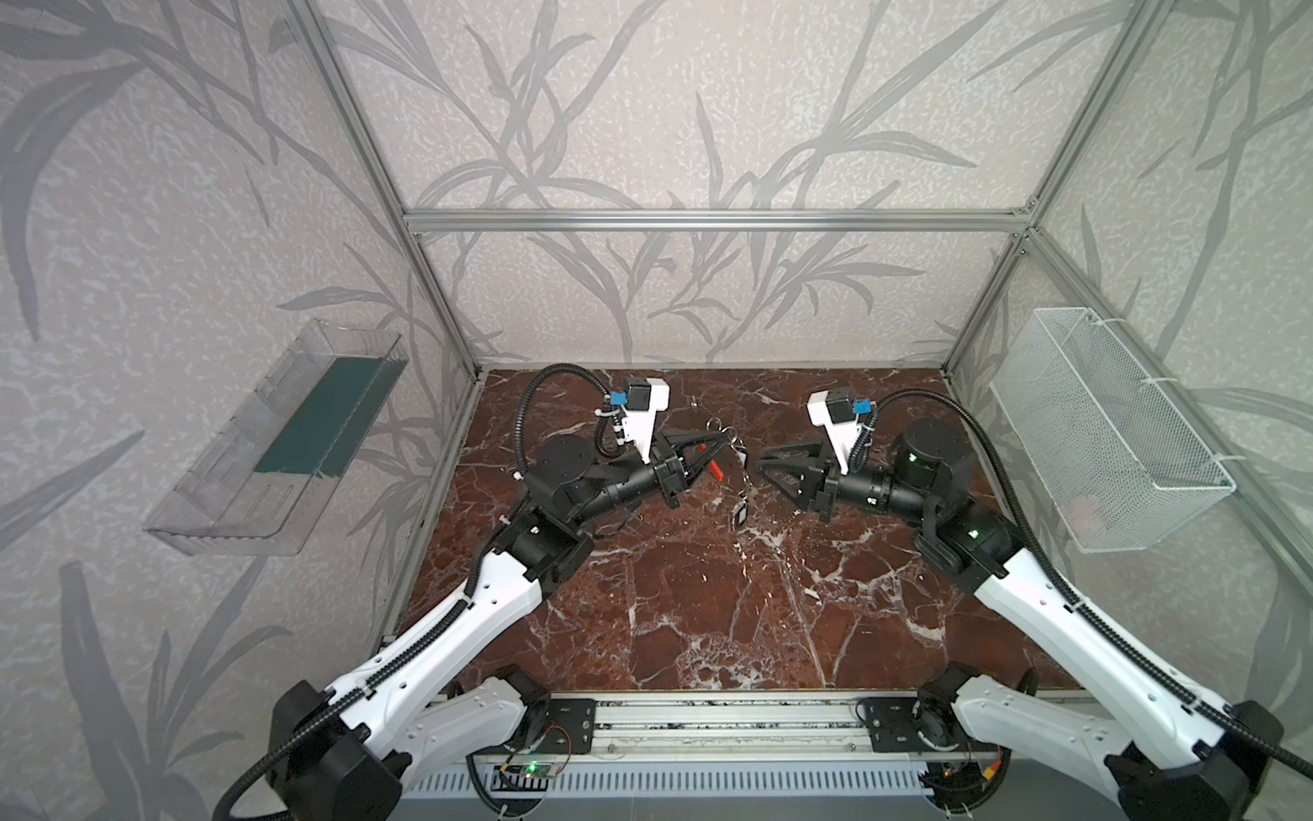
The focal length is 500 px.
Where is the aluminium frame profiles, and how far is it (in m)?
(419, 223), 0.957 m
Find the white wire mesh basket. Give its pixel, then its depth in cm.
(1132, 474), 62.8 cm
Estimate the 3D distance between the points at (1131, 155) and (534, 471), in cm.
99.5
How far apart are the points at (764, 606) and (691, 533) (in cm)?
18.7
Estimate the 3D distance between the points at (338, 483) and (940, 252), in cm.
114.3
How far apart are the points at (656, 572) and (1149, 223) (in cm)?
95.6
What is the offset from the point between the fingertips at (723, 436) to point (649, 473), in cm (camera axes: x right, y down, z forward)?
-8.8, 4.1, -4.6
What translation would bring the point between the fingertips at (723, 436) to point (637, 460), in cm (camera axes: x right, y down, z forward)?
-10.2, 2.5, -4.2
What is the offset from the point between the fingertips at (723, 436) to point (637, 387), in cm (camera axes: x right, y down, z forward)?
-9.9, -5.6, -6.9
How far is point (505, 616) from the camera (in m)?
0.497
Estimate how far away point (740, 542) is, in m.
0.949
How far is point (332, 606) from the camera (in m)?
0.802
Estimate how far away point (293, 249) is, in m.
0.728
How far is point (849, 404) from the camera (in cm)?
54.4
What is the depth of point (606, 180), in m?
0.932
